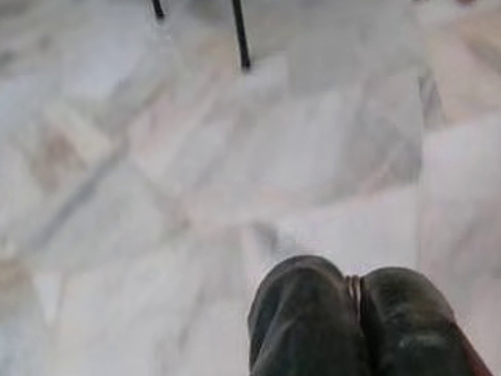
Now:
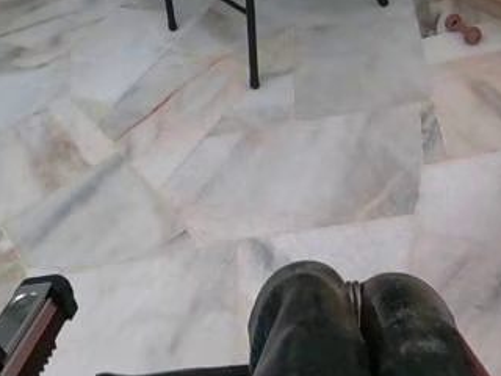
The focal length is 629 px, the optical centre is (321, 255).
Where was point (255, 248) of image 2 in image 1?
[259, 232]
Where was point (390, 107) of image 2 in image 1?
[386, 75]
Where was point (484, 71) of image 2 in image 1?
[481, 29]
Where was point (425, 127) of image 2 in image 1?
[423, 93]
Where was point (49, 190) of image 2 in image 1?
[49, 192]
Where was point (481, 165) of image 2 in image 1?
[484, 126]
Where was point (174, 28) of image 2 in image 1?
[161, 17]
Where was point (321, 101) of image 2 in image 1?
[315, 76]
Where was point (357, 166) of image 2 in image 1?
[357, 140]
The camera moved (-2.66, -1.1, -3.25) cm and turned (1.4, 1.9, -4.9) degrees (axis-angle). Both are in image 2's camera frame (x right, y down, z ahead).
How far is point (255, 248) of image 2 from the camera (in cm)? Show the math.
Same point in image 1: (259, 232)
Lens distortion: small
Without the rotation = (259, 232) rotated by (-1.4, -1.9, 4.9) degrees = (239, 241)
Disparity in x = 239 − 255 = -16 px
Pixels from centre = 239 − 321 = -82 px
Depth = (focal length × move right − pixels from centre × move ahead) ÷ disparity = (629 × (-2.66) − (-82) × (-3.25)) ÷ (-16) = (-1673.14 − 266.5) ÷ (-16) = -1939.64 ÷ (-16) = 121.2 cm
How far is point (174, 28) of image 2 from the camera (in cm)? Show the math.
Same point in image 1: (161, 17)
Lens distortion: small
Without the rotation = (161, 17) rotated by (-1.4, -1.9, 4.9) degrees = (161, 19)
Disparity in x = 161 − 174 = -13 px
Pixels from centre = 161 − 321 = -160 px
Depth = (focal length × move right − pixels from centre × move ahead) ÷ disparity = (629 × (-2.66) − (-160) × (-3.25)) ÷ (-13) = (-1673.14 − 520) ÷ (-13) = -2193.14 ÷ (-13) = 168.7 cm
